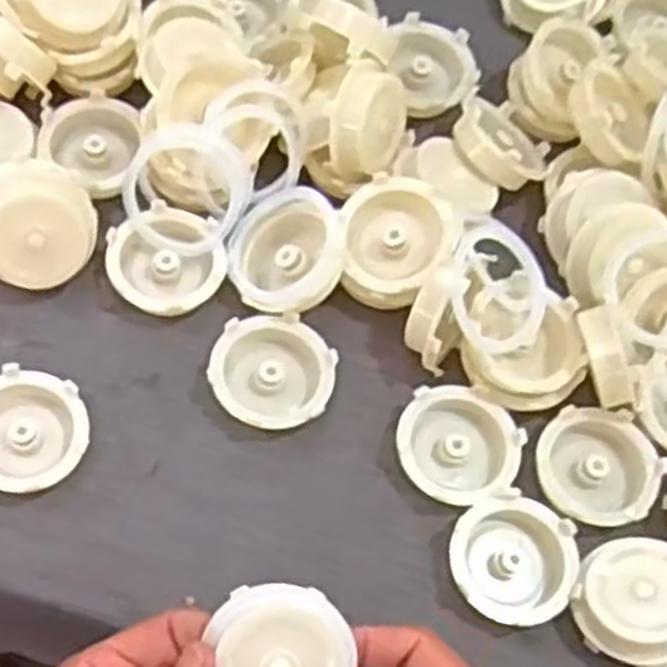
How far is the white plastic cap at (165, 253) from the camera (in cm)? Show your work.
Endpoints: (104, 259), (227, 259)
Real span: about 6.2 cm
Apparent span = 227 - 104 = 123 px
Focal length: about 940 px
Depth = focal length * real span / apparent span = 940 * 6.2 / 123 = 47.4 cm
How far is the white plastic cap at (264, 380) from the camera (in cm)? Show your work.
Endpoints: (206, 373), (336, 373)
Real span: about 6.3 cm
Apparent span = 336 - 206 = 130 px
Depth = focal length * real span / apparent span = 940 * 6.3 / 130 = 45.6 cm
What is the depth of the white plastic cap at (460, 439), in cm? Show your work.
Endpoints: (395, 443), (525, 443)
Real span: about 6.2 cm
Apparent span = 525 - 395 = 130 px
Depth = focal length * real span / apparent span = 940 * 6.2 / 130 = 44.8 cm
